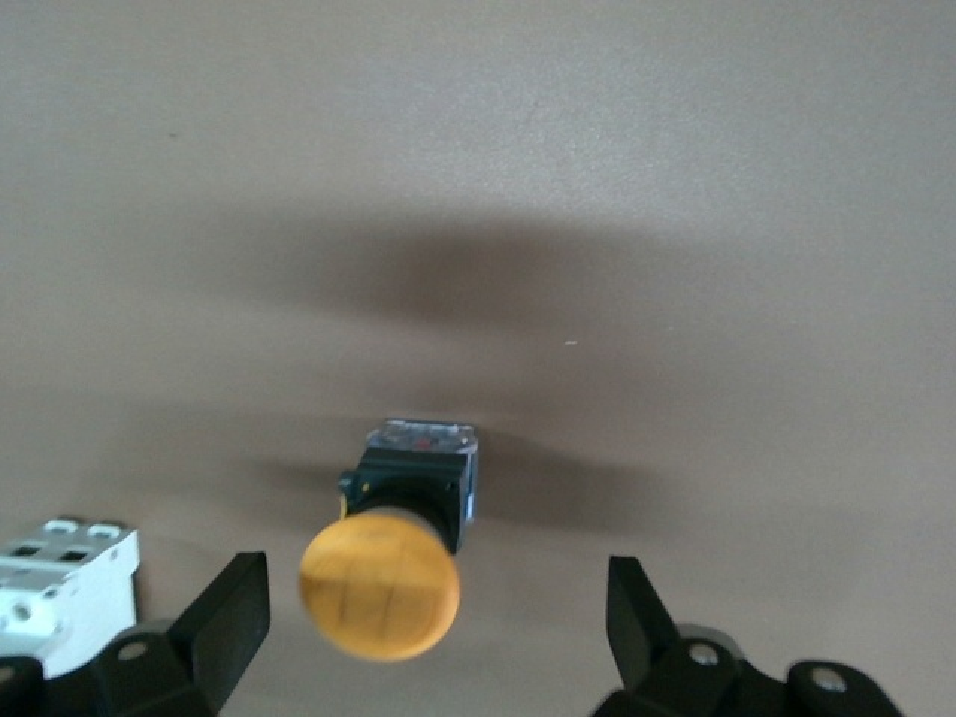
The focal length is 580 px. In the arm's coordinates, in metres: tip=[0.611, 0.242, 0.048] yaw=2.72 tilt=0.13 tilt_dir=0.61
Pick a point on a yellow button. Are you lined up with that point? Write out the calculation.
Yellow button: at (380, 583)
Where the gripper would land: (443, 571)
Offset right in the image ≈ -0.012 m
Offset up in the image ≈ 0.014 m (measured parallel to the ground, though from here the point appears below the landing spot)
Image right, in the arm's axes = (cos(yaw), sin(yaw)) = (cos(2.72), sin(2.72)) = (-0.912, 0.409)
Image up, in the arm's axes = (-sin(yaw), cos(yaw)) = (-0.409, -0.912)
Move = offset right × image right + offset up × image up = -0.012 × (-0.912, 0.409) + 0.014 × (-0.409, -0.912) = (0.005, -0.018) m
Goal = tip + move = (0.611, 0.242) + (0.005, -0.018) = (0.616, 0.224) m
Distance to move = √(0.005² + (-0.018)²) = 0.019 m
Lined up (within 0.02 m)? 0.019 < 0.02, so yes
